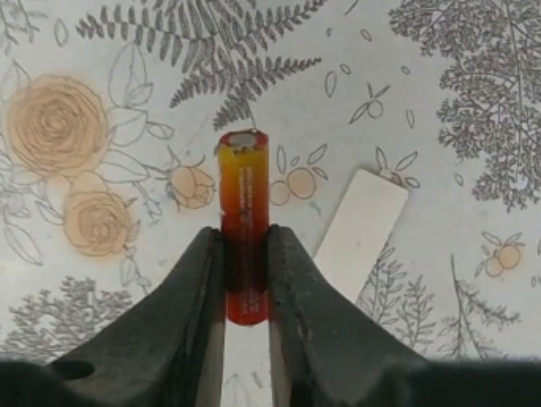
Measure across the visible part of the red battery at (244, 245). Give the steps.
Physical span ≈ 4.1 cm
Endpoints: (242, 130), (246, 325)
Span in pixels = √((246 - 242)² + (325 - 130)²) = 195 px
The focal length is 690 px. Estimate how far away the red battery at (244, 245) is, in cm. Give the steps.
Depth = focal length × physical span / span in pixels = 690 × 4.1 / 195 = 14.5 cm
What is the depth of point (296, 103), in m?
0.271
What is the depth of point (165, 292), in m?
0.103
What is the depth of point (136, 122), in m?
0.267
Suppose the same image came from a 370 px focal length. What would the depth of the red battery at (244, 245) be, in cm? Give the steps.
Depth = focal length × physical span / span in pixels = 370 × 4.1 / 195 = 7.8 cm
